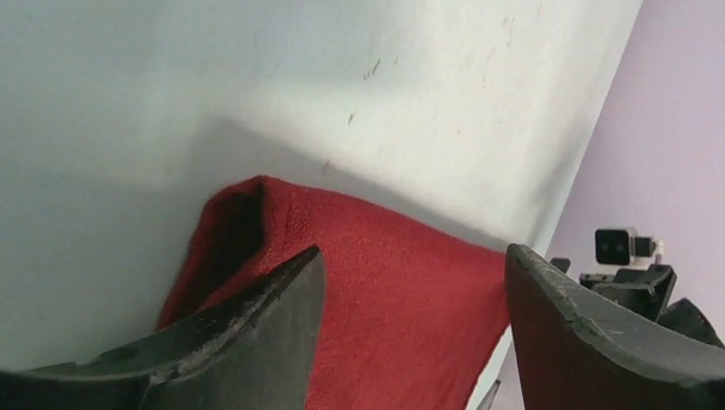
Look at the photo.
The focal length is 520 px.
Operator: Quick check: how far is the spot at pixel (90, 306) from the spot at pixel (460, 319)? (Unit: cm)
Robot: 27.3 centimetres
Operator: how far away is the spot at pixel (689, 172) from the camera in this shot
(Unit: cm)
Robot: 66.5 centimetres
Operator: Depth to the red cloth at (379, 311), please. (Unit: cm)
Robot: 21.1 centimetres
